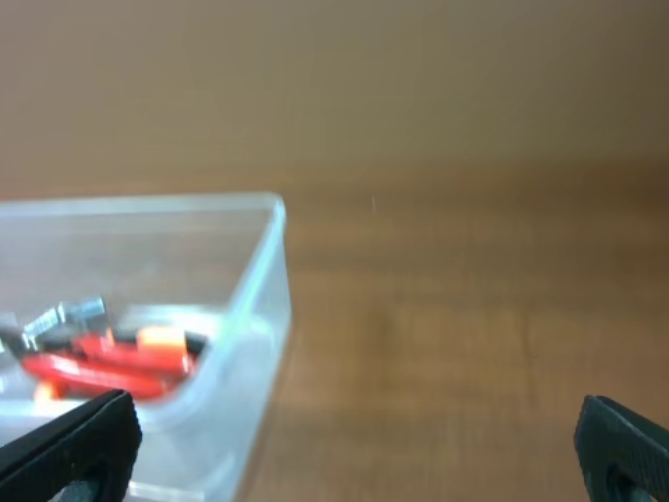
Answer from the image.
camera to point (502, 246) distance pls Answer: Its depth is about 417 millimeters.
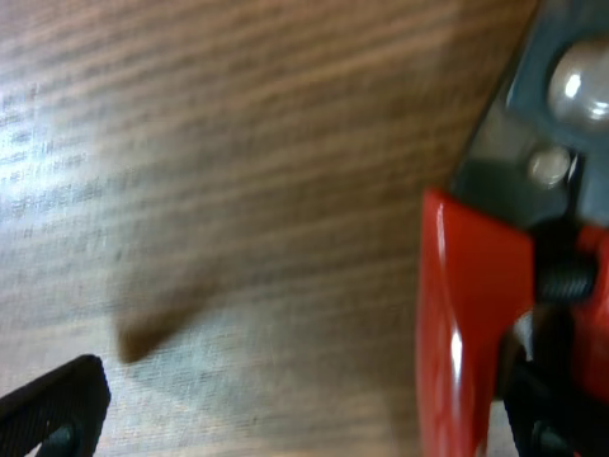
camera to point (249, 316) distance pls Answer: Its depth is about 95 millimeters.
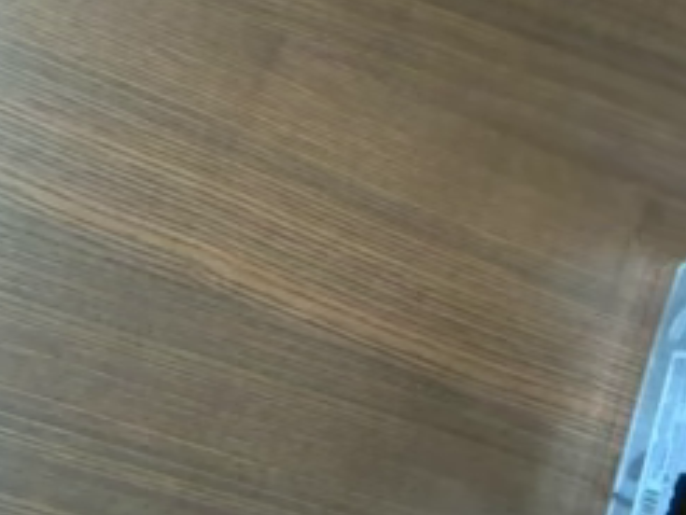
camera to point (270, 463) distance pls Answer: Its depth is about 344 millimeters.
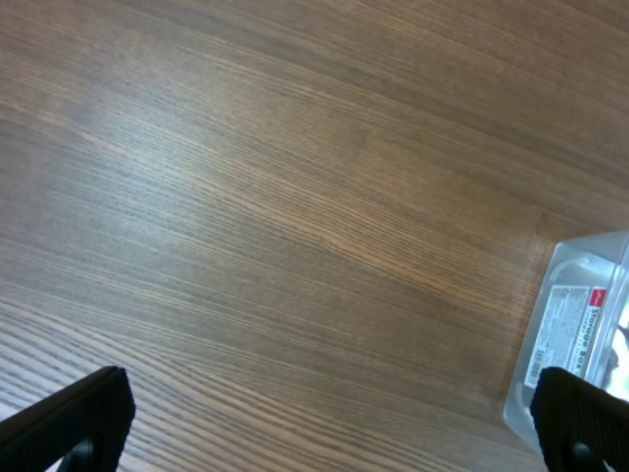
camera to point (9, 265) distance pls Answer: Its depth is about 317 millimeters.
